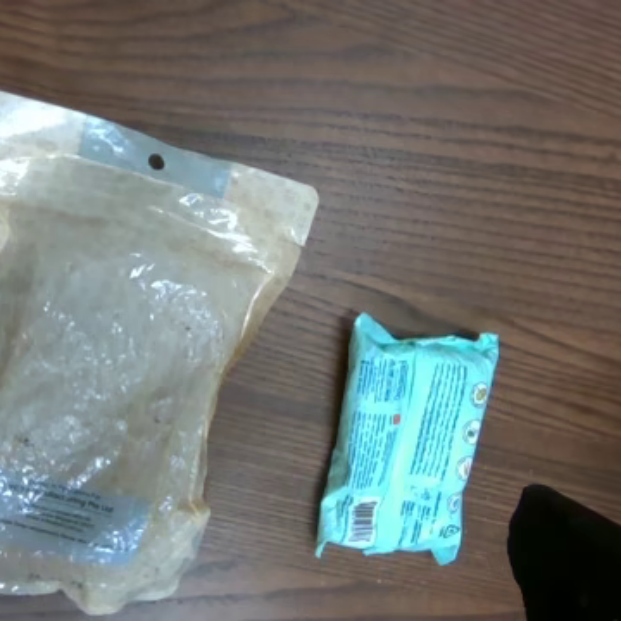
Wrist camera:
* **the tan pouch side relative to gripper (left/right):** Left
* **fingertips to the small barcode at (363, 528):** Right 6.4 centimetres / down 15.5 centimetres / forward 13.9 centimetres
* **lateral move to align with the teal packet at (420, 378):** Right 8.9 centimetres
